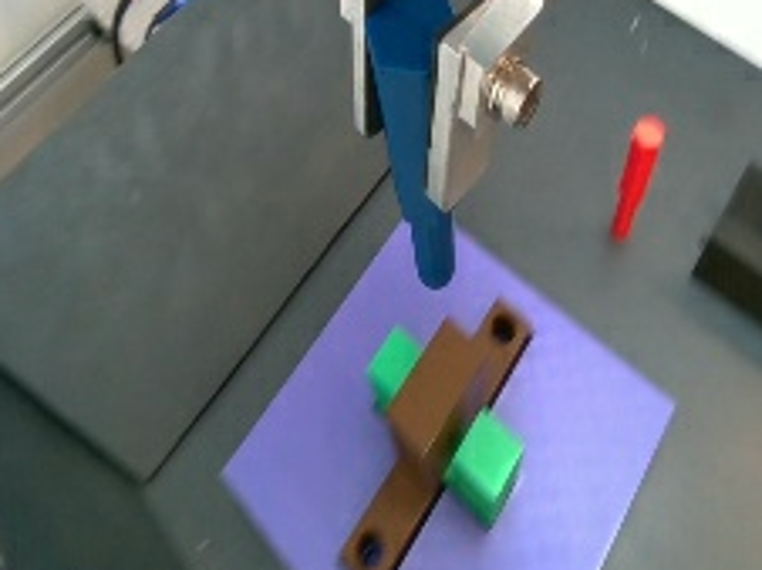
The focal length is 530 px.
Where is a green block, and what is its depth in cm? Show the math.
Location: (483, 473)
Opposite edges: (466, 504), (504, 429)
Apparent span = sqrt((504 - 466)**2 + (504 - 429)**2) = 84 px
Real span ~ 4.8 cm
Depth = focal length * real span / apparent span = 530 * 4.8 / 84 = 30.3 cm
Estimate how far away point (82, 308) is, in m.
0.415
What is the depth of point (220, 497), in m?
0.432
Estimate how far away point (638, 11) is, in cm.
59.5
